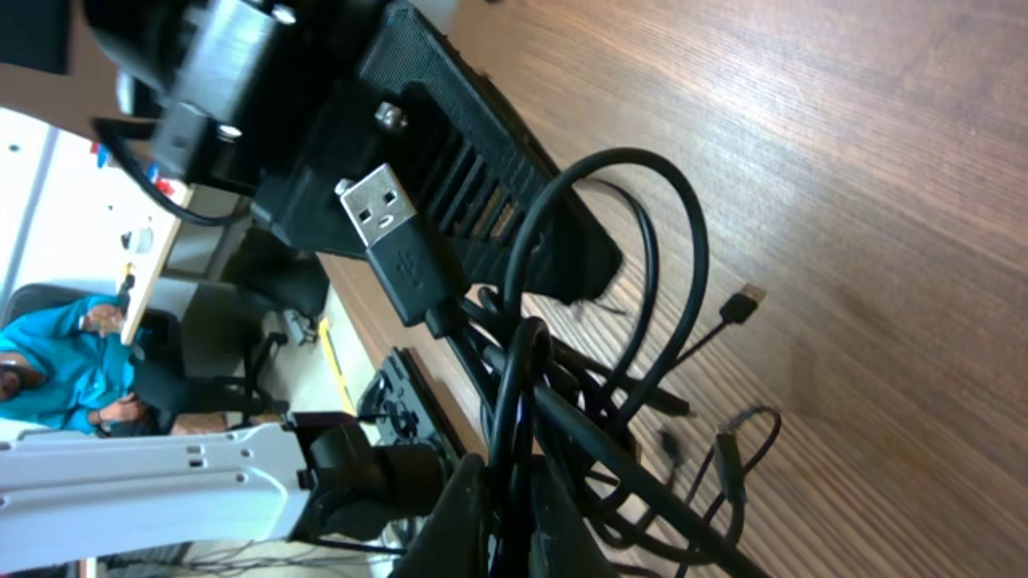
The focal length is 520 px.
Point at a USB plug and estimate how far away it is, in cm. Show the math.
Pixel: (412, 257)
Opposite edges: (366, 178), (453, 332)
Span in pixels = √((453 − 366)² + (332 − 178)²) = 177 px
Physical span ≈ 3.9 cm
Depth = focal length × physical span ÷ span in pixels = 520 × 3.9 ÷ 177 = 11.5 cm
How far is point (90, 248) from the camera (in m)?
1.988
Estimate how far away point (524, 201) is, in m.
0.125
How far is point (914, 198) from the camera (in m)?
0.282
